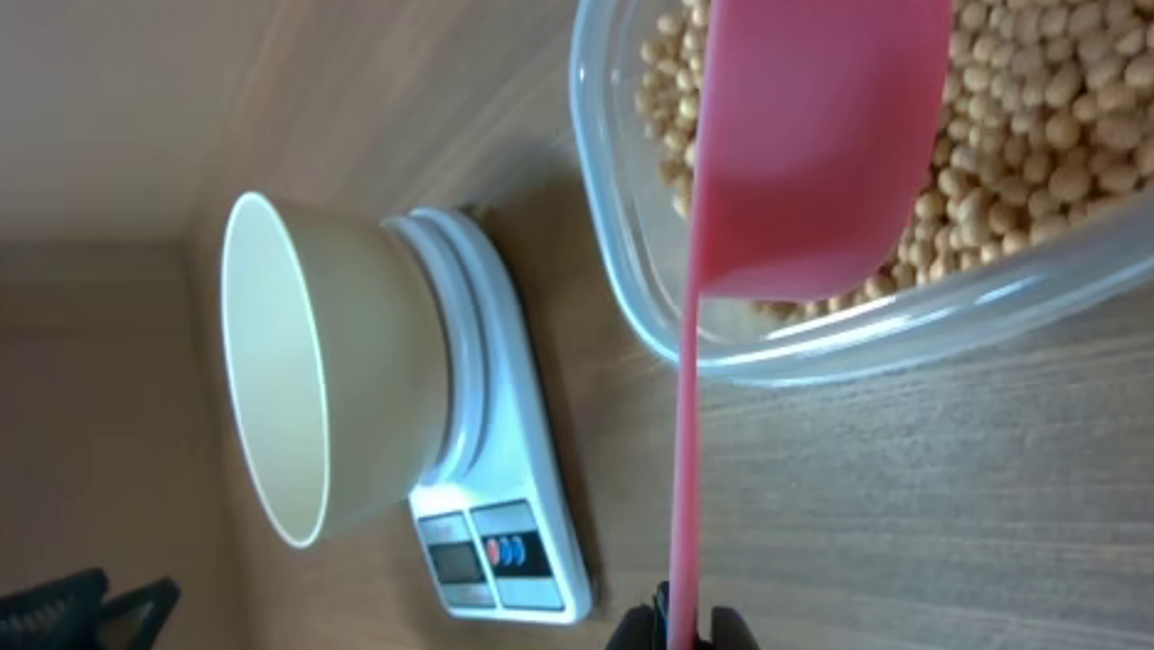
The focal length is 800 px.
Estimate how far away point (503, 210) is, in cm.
39.5
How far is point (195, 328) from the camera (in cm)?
102.3
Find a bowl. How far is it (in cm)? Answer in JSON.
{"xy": [921, 326], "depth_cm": 14.9}
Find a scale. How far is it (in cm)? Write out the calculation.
Position in the image: (488, 513)
Opposite edges: (416, 213), (517, 619)
Size in pixels = √((517 − 416)² + (619 − 213)²) = 418 px
True size ≈ 20.9 cm
Distance from the camera = focal length × true size / size in pixels = 800 × 20.9 / 418 = 40.0 cm
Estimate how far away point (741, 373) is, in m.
0.186
